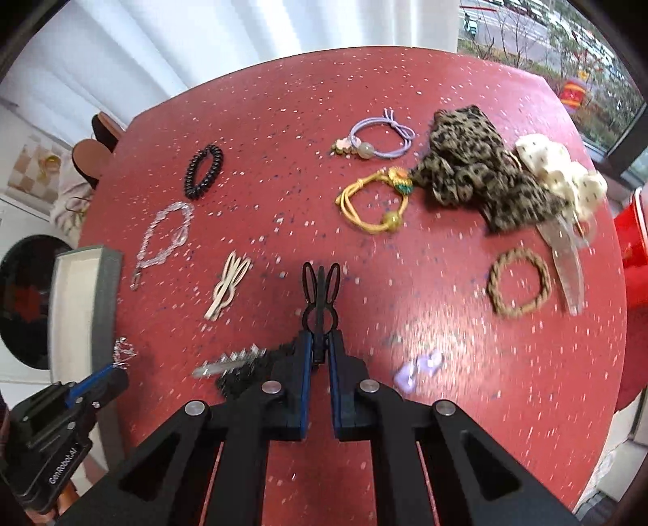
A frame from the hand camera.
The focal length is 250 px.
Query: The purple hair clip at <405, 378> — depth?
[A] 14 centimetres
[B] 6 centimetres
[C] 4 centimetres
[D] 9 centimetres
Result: A
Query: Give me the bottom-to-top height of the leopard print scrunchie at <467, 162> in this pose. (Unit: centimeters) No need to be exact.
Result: 4 centimetres.
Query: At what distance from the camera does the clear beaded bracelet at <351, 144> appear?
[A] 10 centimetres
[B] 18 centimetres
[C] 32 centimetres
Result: B
